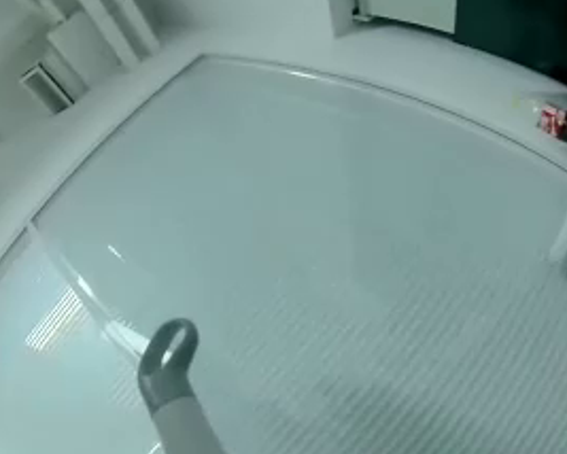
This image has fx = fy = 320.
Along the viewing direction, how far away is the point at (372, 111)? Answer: 109.5 centimeters
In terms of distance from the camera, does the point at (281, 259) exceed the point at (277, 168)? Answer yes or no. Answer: no
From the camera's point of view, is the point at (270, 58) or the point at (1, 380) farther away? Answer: the point at (270, 58)
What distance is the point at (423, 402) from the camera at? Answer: 55.4 centimeters
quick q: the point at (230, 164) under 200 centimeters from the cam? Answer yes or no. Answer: yes
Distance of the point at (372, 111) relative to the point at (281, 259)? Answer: 61.7 centimeters
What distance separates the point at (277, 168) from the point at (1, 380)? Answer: 117.0 centimeters
